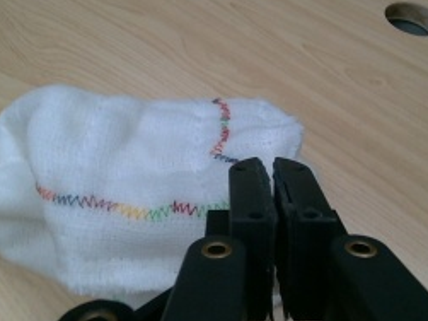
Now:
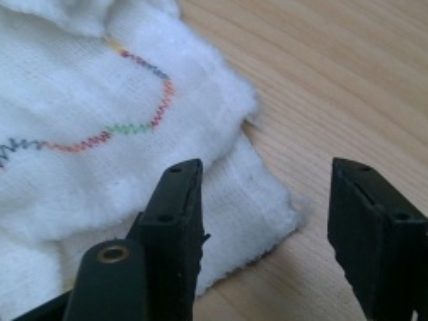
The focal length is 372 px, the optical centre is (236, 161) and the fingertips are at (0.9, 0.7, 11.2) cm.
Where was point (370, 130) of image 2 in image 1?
[392, 204]
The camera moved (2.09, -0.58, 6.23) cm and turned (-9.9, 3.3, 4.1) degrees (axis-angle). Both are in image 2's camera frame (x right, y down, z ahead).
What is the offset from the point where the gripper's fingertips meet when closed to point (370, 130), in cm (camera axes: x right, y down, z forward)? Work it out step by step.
In image 1: (392, 204)
Lens distortion: small
Without the rotation = (392, 204) rotated by (9.9, -3.3, -4.1) degrees = (367, 129)
Shift in x = 367 - 370 = -3 px, too small to triangulate
Depth ≈ 15.4 cm
Right of the camera = (x - centre x) × depth / focal length = (370 - 236) × 15.4 / 372 = 5.5 cm
Down from the camera = (y - centre y) × depth / focal length = (130 - 161) × 15.4 / 372 = -1.3 cm
Offset = (right, down, depth) - fingertips = (5.5, -1.3, 15.4) - (0.9, 0.7, 11.2) = (4.6, -2.0, 4.2) cm
If I closed now, would that point be between the fingertips? no
